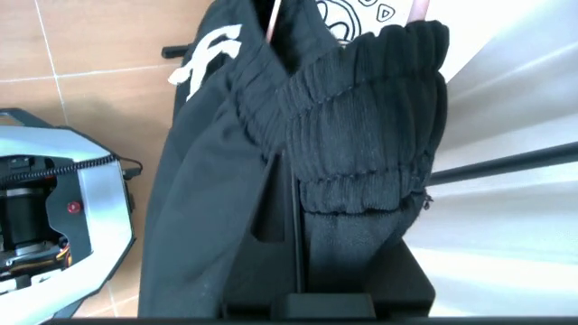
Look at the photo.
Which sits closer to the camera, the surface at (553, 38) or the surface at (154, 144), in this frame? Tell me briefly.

The surface at (553, 38) is nearer the lens.

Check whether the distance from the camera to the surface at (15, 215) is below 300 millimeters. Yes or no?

no

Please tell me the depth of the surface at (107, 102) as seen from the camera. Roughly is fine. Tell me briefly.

Close to 1086 millimeters.

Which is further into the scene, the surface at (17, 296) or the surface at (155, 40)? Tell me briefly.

The more distant is the surface at (155, 40).

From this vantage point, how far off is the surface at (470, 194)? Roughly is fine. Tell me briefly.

Somewhere near 653 millimeters.

